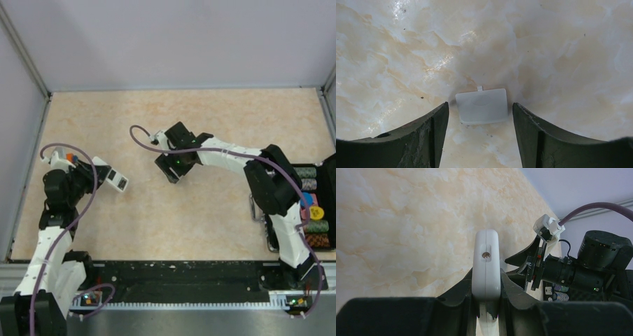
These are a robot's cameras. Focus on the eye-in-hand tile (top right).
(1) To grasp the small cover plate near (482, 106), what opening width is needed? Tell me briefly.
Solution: The width across the small cover plate near (482, 106) works out to 5 cm.
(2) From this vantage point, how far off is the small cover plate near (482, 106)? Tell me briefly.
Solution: From the lens, the small cover plate near (482, 106) is about 15 cm away.
